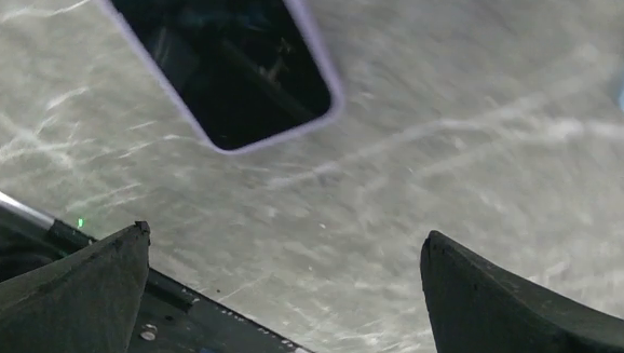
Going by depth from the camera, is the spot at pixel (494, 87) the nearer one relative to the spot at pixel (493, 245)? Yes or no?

yes

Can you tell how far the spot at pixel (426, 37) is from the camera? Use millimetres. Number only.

218

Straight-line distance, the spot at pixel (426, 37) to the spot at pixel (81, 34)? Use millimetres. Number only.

162

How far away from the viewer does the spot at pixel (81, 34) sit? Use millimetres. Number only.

216

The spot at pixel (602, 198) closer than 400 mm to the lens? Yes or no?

yes

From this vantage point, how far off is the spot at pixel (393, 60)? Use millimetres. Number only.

226

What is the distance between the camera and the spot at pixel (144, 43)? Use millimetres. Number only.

218

